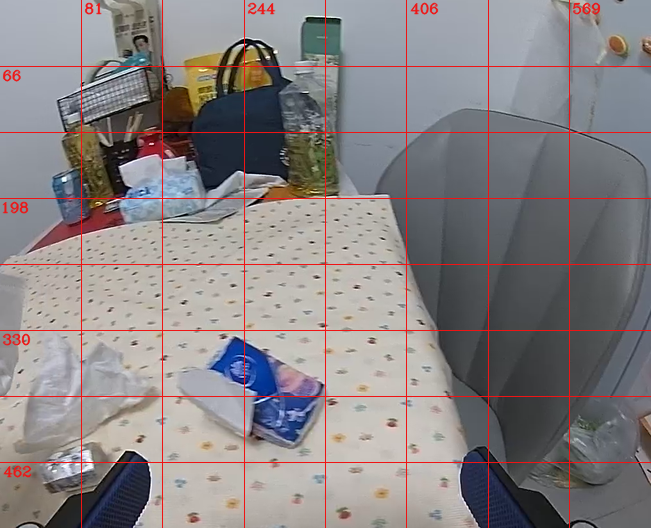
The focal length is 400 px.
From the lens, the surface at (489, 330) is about 61.3 cm away.
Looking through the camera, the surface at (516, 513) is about 6.8 cm away.
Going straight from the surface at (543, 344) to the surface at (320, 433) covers 40.0 cm.
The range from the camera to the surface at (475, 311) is 63.4 cm.
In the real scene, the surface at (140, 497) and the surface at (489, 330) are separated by 62.1 cm, point to point.
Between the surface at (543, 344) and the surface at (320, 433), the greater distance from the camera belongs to the surface at (543, 344).
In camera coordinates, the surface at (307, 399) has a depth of 24.5 cm.
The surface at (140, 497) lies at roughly 8.7 cm from the camera.
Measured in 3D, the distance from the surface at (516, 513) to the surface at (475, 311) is 60.5 cm.
